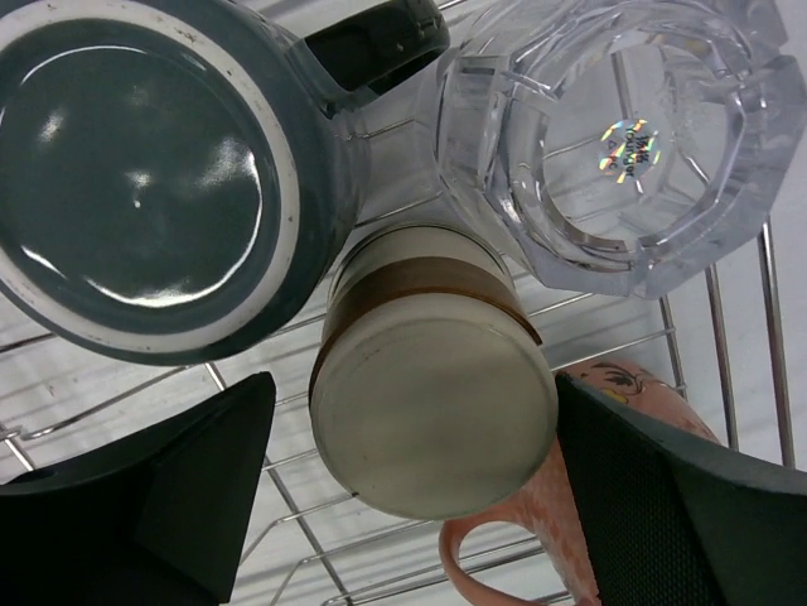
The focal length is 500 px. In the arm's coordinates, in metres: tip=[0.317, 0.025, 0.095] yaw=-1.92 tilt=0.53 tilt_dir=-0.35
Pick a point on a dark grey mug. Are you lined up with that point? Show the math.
Dark grey mug: at (183, 157)
Where the gripper would land: (408, 370)
Error right in the image: about -0.044 m
Error up in the image: about 0.063 m
Image right, in the arm's axes = (cos(yaw), sin(yaw)) = (cos(-1.92), sin(-1.92)) = (-0.342, -0.940)
Image up, in the arm's axes = (-sin(yaw), cos(yaw)) = (0.940, -0.342)
Move = error right * image right + error up * image up = -0.044 * (-0.342, -0.940) + 0.063 * (0.940, -0.342) = (0.074, 0.020) m
Target = tip + move = (0.317, 0.025) + (0.074, 0.020) = (0.391, 0.045) m
Length of the move = sqrt(0.074^2 + 0.020^2) = 0.077 m
Lined up (within 0.02 m)? 0.077 >= 0.02, so no
